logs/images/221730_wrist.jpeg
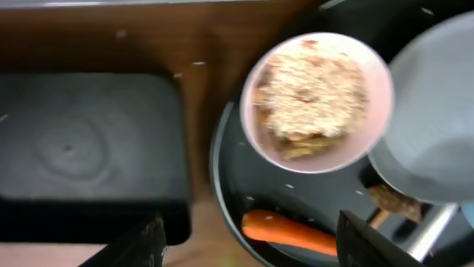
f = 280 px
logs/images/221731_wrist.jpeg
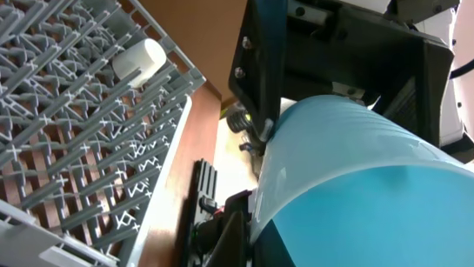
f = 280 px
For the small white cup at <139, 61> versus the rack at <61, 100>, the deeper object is the small white cup.
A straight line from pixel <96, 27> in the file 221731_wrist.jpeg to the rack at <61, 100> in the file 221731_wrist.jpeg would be 0.230 m long.
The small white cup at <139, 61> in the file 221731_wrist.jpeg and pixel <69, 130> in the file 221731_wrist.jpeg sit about 0.181 m from each other.
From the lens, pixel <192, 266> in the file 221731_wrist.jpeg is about 0.518 m away.
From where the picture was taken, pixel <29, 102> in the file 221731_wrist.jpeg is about 0.413 m away.
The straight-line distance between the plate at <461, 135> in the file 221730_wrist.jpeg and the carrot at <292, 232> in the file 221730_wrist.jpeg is 0.201 m.
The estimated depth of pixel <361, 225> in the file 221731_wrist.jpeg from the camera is 0.120 m.
